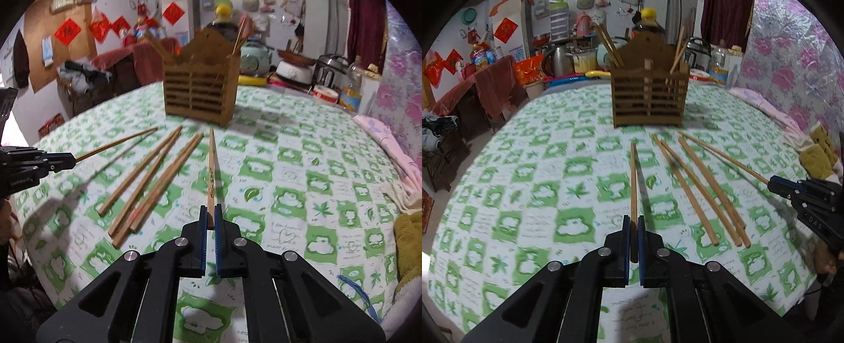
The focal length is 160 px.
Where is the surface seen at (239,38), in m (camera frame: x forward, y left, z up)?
(0.233, -0.053, 0.248)

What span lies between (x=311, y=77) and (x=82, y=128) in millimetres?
1098

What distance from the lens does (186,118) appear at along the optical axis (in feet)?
1.081

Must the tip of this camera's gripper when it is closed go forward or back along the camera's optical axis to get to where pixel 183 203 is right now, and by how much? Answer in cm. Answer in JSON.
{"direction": "forward", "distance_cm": 4.0}

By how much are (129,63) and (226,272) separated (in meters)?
2.167

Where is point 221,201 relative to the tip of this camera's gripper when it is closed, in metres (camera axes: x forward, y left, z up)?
(0.044, -0.010, 0.001)

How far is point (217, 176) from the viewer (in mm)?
204

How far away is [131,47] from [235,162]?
1.806 m

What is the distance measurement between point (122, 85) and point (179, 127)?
96.07 inches

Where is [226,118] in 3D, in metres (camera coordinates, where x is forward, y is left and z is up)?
(0.301, -0.028, 0.096)

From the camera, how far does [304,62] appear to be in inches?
25.19

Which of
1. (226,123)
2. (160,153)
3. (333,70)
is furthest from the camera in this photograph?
(333,70)

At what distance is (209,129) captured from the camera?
29.6cm

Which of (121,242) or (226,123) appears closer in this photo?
(121,242)

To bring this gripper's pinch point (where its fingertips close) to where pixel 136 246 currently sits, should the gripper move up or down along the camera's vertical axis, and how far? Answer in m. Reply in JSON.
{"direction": "down", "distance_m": 0.035}

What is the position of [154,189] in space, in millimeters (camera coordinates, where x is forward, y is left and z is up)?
(179, 66, -24)

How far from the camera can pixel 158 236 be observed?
0.451 feet

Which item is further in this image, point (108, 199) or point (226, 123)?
point (226, 123)

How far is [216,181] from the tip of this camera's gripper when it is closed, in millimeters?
70

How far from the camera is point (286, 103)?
454mm

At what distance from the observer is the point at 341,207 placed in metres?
0.159

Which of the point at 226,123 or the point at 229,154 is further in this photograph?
the point at 226,123

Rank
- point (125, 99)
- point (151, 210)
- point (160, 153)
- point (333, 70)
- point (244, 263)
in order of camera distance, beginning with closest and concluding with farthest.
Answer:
1. point (244, 263)
2. point (151, 210)
3. point (160, 153)
4. point (125, 99)
5. point (333, 70)

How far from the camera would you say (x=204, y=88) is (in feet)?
0.896

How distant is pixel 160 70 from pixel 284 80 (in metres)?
1.625

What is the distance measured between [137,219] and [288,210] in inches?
6.32

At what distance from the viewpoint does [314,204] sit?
0.166 m
